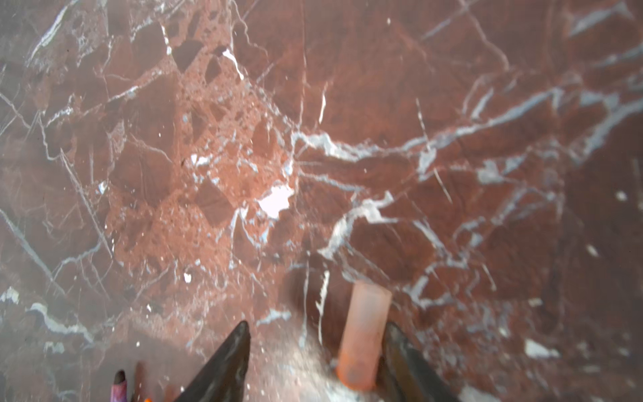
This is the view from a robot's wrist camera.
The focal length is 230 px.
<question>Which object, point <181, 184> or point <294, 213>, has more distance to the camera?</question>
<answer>point <181, 184></answer>
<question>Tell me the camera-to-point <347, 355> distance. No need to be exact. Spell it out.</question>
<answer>nine centimetres</answer>
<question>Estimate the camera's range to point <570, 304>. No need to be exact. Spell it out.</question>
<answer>eight centimetres</answer>
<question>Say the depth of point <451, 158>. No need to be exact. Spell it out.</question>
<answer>nine centimetres</answer>
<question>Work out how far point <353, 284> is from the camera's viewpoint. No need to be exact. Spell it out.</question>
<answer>ten centimetres</answer>
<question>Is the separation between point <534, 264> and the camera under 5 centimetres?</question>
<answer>nope</answer>
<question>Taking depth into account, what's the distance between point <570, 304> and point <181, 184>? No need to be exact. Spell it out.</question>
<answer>twenty centimetres</answer>
